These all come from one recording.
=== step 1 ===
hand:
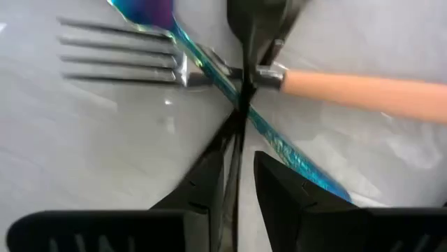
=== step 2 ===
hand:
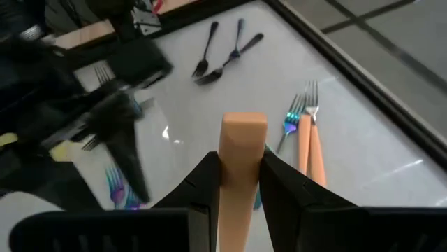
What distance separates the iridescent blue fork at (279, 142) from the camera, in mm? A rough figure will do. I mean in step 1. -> 122
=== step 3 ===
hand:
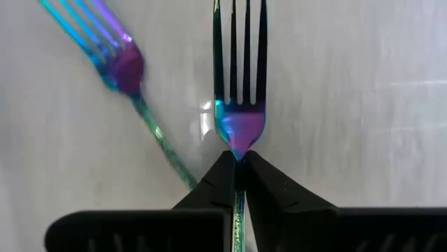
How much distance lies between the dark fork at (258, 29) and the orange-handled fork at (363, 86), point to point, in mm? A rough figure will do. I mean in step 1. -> 56
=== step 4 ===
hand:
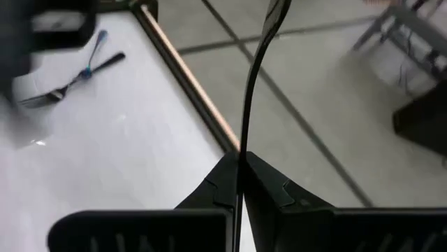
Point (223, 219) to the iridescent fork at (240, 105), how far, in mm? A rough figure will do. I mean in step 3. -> 76
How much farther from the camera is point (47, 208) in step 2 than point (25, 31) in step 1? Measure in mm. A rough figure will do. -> 269
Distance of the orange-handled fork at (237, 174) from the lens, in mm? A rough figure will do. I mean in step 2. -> 103
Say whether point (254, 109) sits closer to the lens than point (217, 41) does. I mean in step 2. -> Yes.
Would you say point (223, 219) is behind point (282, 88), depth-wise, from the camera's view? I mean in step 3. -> No.
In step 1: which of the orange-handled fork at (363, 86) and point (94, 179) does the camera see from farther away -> point (94, 179)
